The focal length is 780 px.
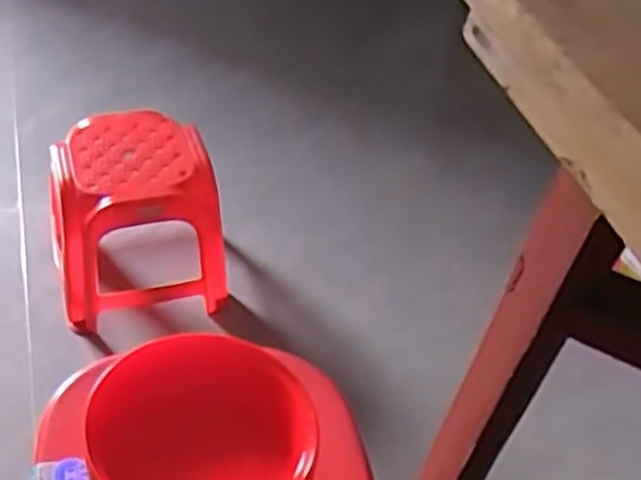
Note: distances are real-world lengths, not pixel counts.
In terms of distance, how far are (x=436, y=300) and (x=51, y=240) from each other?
73.6cm

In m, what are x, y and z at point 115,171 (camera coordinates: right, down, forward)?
(-0.343, -0.117, 1.276)

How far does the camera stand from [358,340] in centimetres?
143.8

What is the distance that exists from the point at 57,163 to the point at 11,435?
1.527 feet

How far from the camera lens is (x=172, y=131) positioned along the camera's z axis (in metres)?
1.346

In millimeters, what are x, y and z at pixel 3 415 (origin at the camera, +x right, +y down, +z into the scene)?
(-516, 286, 1186)

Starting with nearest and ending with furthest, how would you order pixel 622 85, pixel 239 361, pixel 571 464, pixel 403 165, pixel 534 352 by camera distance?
1. pixel 622 85
2. pixel 239 361
3. pixel 534 352
4. pixel 571 464
5. pixel 403 165

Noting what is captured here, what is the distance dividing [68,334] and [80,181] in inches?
11.54

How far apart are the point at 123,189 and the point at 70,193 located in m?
0.087

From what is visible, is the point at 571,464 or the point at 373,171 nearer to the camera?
the point at 571,464

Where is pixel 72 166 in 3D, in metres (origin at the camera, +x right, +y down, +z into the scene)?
(-0.414, -0.125, 1.262)

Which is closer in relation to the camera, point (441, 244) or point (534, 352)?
point (534, 352)

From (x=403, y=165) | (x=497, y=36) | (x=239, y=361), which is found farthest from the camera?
(x=403, y=165)

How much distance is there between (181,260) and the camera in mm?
1565

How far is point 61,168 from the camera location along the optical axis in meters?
1.271

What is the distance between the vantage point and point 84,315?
4.317 feet

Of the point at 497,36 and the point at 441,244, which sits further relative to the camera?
the point at 441,244

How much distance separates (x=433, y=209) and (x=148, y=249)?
0.566 metres

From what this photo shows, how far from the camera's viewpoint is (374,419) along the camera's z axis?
4.532 ft

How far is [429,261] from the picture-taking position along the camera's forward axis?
1.521 meters

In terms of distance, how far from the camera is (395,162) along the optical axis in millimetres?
1743

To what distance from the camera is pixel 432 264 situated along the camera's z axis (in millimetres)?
1517

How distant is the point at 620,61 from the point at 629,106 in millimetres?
28
